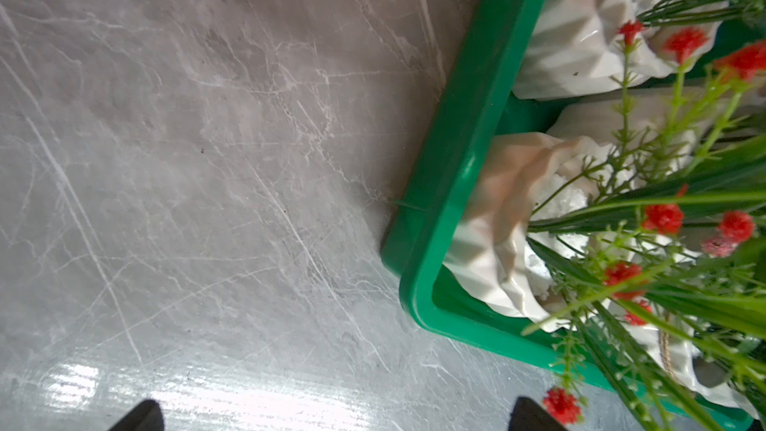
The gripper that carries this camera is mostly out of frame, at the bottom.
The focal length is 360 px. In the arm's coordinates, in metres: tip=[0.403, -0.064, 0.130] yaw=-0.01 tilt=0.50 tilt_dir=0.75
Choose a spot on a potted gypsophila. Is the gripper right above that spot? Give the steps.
Potted gypsophila: pixel (762, 193)
Spot straight below the gripper: (264, 286)
Offset right in the picture ≈ 0.115 m
Offset up in the picture ≈ 0.054 m
Picture right, in the arm's axes = (cos(yaw), sin(yaw)) = (cos(-0.01), sin(-0.01)) = (1.000, -0.010)
Picture up, in the arm's axes = (-sin(yaw), cos(yaw)) = (0.010, 1.000)
Move = offset right · picture right + offset up · picture up = 0.115 · (1.000, -0.010) + 0.054 · (0.010, 1.000) = (0.116, 0.053) m
New position = tip + move = (0.403, -0.064) + (0.116, 0.053) = (0.519, -0.011) m
Distance to move = √(0.116² + 0.053²) = 0.128 m
Lined up (within 0.02 m)? 0.128 ≥ 0.02, so no
